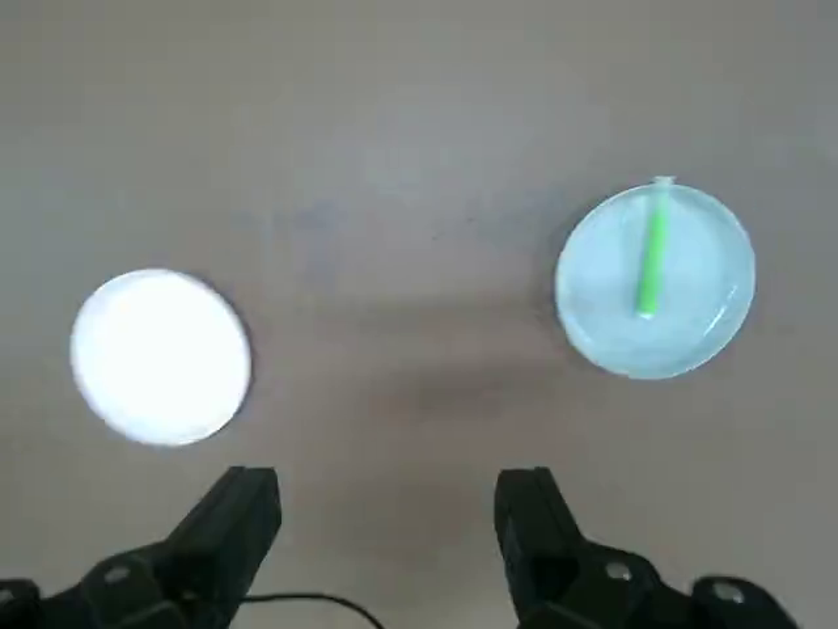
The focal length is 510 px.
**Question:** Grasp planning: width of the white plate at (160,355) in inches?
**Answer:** 7.8

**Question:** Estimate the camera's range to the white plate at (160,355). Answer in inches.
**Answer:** 20.7

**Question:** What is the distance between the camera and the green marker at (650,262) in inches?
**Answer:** 18.8

